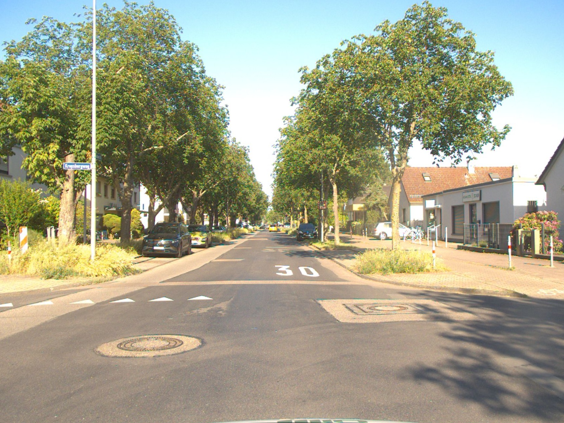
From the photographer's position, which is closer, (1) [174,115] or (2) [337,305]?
(2) [337,305]

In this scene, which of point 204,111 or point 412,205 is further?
point 412,205

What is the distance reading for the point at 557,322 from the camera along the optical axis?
27.6 ft

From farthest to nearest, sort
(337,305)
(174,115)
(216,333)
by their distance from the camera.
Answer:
(174,115), (337,305), (216,333)

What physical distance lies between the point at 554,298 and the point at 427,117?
704 centimetres

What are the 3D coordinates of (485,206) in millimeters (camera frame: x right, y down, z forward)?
(12216, -307, 33955)

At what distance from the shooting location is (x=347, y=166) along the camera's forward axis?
41.9 m

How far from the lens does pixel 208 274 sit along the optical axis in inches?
698

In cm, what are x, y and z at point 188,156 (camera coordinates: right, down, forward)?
(-509, -285, 3088)

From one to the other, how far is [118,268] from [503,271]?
11387 millimetres

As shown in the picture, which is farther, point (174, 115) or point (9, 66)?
point (174, 115)

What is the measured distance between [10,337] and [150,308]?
2.59m

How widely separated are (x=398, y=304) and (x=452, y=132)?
907 cm

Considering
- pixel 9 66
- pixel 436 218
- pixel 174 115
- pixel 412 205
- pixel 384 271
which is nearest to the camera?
pixel 384 271

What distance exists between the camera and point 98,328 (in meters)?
8.32

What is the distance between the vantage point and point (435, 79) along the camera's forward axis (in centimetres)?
1893

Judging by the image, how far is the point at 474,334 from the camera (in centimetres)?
763

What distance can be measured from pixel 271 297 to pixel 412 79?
8.37 meters

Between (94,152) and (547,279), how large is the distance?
1575 cm

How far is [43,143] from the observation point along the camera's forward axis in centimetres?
2018

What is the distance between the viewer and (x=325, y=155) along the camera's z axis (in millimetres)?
36047

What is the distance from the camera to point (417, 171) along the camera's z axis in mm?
54880

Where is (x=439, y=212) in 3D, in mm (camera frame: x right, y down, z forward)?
(11970, 92, 43201)
